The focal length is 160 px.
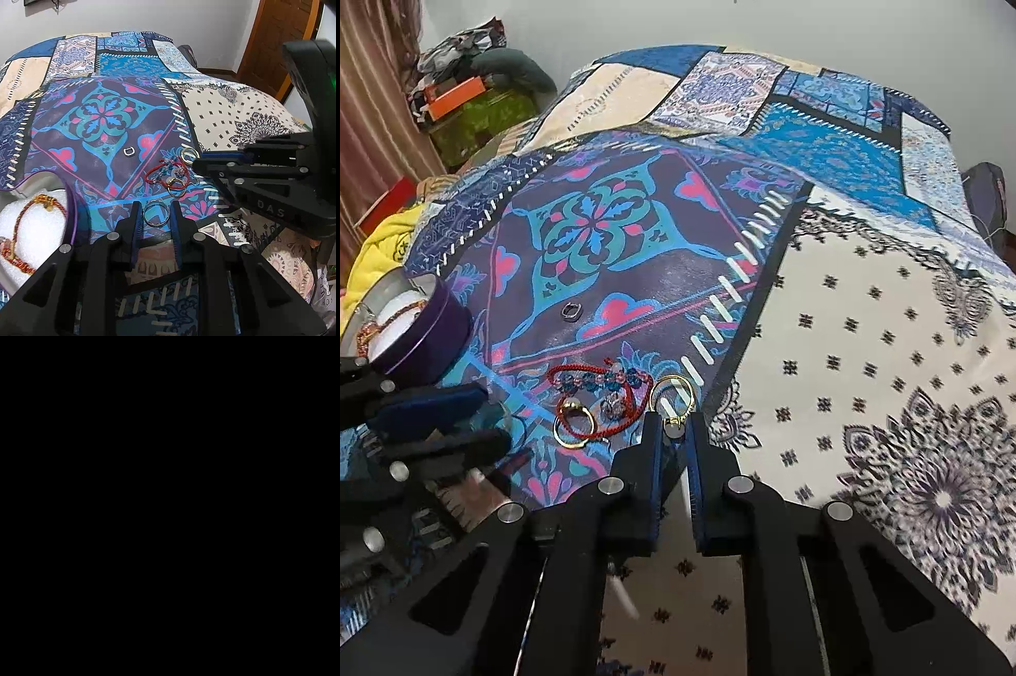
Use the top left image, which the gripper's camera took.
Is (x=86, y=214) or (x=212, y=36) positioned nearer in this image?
(x=86, y=214)

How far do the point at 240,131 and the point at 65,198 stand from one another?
23.2 cm

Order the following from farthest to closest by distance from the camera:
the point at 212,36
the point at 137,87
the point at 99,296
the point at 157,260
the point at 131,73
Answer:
the point at 212,36, the point at 131,73, the point at 137,87, the point at 157,260, the point at 99,296

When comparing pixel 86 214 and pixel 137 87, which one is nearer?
pixel 86 214

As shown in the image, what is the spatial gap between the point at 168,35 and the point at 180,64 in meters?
1.053

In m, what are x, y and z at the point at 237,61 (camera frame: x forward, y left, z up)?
(1.618, -0.953, 1.405)

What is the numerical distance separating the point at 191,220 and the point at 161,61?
546mm

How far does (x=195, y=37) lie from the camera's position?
119.4 centimetres

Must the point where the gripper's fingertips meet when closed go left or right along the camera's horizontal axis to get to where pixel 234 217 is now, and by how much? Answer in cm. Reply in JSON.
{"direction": "right", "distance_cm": 7.0}

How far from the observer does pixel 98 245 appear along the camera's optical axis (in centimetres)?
6.7

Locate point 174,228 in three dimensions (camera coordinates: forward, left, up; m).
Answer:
(0.100, -0.004, -0.040)

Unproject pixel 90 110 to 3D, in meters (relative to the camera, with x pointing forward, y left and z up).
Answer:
(0.161, 0.089, 0.067)

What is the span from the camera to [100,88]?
182mm

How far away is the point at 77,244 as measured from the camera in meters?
0.080

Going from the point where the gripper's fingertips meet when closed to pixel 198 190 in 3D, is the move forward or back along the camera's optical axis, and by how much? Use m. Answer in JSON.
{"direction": "forward", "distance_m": 0.019}

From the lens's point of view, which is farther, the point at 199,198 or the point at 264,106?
the point at 264,106

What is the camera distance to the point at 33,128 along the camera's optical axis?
0.442 ft

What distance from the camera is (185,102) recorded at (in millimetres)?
201

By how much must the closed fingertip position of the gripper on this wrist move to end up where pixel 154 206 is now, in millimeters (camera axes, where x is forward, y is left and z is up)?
(2, 2, 1)

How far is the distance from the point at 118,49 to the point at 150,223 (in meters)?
0.589

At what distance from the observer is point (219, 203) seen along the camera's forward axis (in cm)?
14.0

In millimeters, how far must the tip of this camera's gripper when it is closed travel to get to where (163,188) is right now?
21

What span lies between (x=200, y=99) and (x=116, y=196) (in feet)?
0.585

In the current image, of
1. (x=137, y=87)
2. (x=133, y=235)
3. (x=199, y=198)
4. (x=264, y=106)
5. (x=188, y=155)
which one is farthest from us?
(x=264, y=106)

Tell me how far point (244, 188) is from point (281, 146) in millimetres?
72

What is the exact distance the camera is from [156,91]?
20.2 centimetres

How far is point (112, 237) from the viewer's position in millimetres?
75
